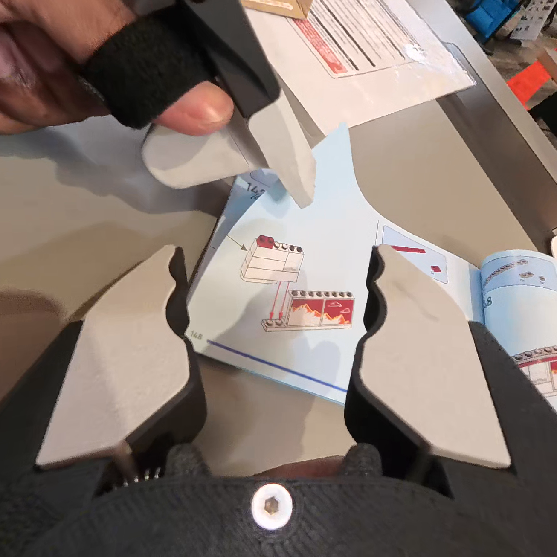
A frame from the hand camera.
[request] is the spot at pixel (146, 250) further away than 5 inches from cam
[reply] yes
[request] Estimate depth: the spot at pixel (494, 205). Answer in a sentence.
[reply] From the lens, the spot at pixel (494, 205) is about 12.2 inches away.
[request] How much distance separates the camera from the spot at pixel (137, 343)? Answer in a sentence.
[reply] The spot at pixel (137, 343) lies at roughly 3.3 inches from the camera.
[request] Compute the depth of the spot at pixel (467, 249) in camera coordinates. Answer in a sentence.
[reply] The range from the camera to the spot at pixel (467, 249) is 10.5 inches.
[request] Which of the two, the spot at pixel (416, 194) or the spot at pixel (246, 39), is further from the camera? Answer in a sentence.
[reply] Ranking the spot at pixel (416, 194) and the spot at pixel (246, 39) by depth, the farther comes out as the spot at pixel (416, 194).
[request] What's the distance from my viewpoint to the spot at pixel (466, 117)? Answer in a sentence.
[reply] The z-distance from the camera to the spot at pixel (466, 117) is 14.1 inches.
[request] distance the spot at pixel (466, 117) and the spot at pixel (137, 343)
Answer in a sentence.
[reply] The distance from the spot at pixel (466, 117) to the spot at pixel (137, 343) is 15.9 inches.
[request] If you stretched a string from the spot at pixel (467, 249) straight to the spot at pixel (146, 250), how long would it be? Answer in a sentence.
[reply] The 3D distance between the spot at pixel (467, 249) and the spot at pixel (146, 250) comes to 9.2 inches.
